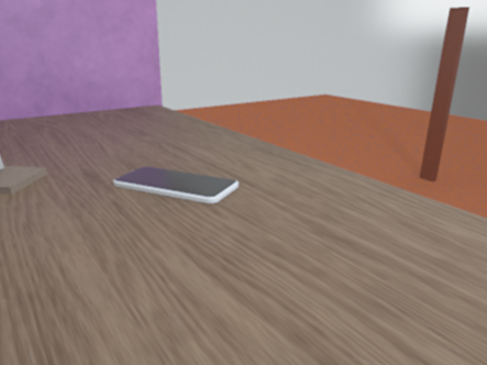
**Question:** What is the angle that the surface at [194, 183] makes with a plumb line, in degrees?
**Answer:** 90

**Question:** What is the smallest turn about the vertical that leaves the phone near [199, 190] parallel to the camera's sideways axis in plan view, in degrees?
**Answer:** 24

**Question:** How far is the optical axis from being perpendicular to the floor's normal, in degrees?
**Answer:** 19

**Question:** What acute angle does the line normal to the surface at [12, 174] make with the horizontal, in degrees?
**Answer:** 90

